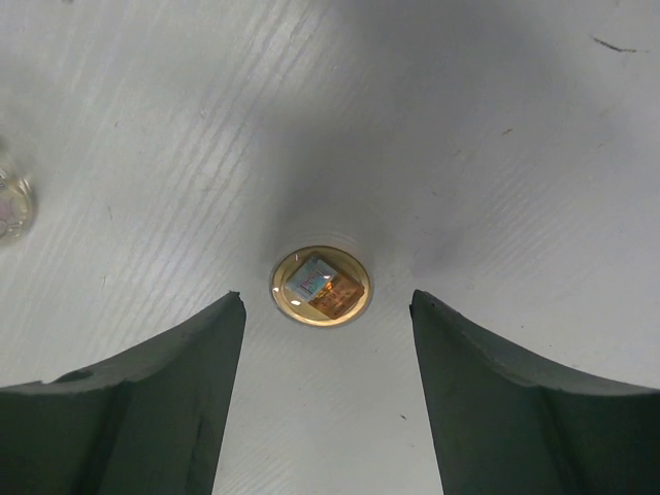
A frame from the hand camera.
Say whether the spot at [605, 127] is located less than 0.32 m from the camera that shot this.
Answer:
Yes.
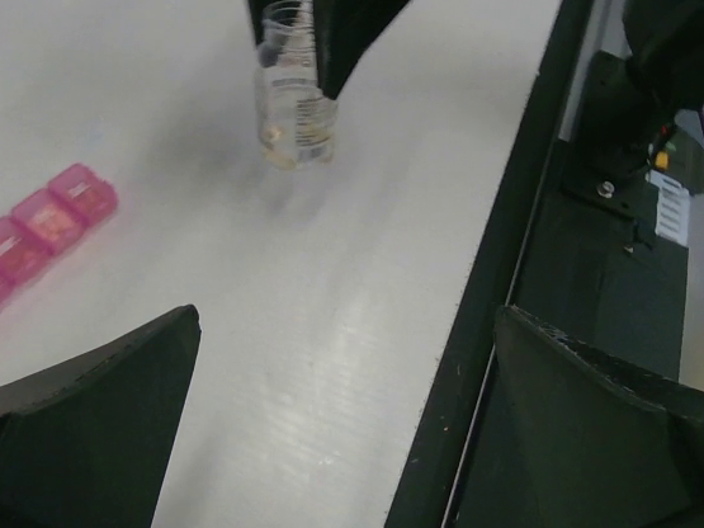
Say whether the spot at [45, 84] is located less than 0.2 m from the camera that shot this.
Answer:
No.
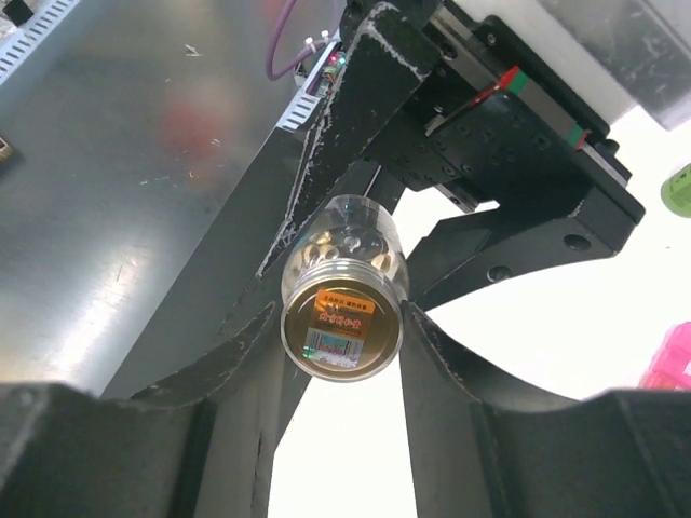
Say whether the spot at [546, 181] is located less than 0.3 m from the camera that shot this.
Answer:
Yes.
